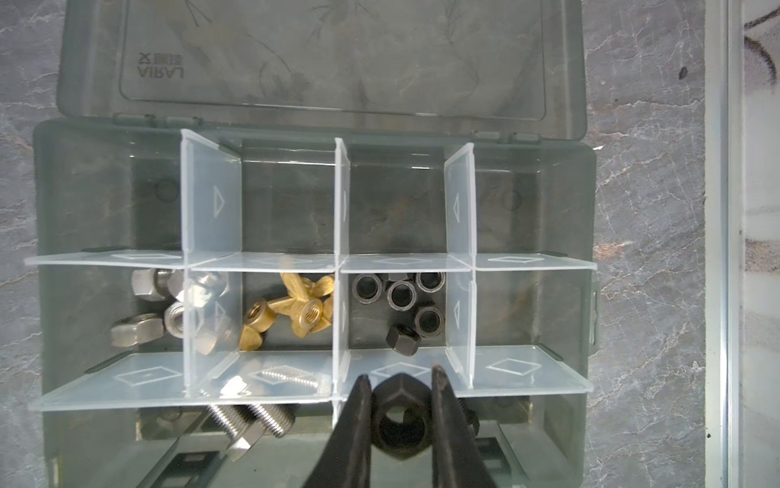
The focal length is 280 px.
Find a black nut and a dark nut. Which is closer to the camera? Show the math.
Black nut: pixel (402, 438), depth ≈ 8.7 cm
Dark nut: pixel (429, 317), depth ≈ 19.9 cm
Comparison: 8.7 < 19.9
Answer: black nut
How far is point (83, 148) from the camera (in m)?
0.18
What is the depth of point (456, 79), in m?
0.20
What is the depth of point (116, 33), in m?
0.18
